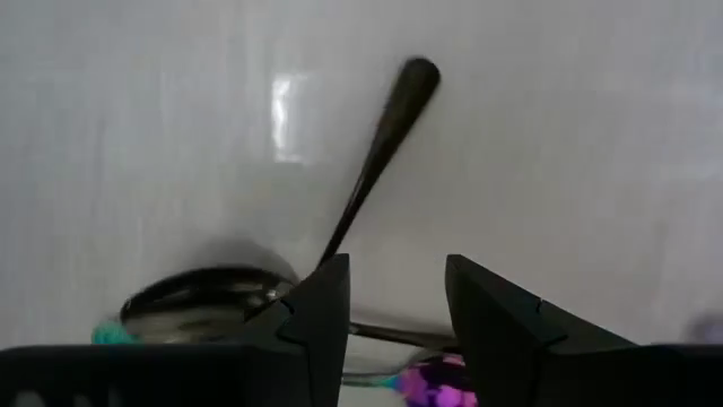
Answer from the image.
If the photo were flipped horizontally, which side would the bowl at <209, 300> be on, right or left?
Right.
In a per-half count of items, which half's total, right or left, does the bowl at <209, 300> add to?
Left.
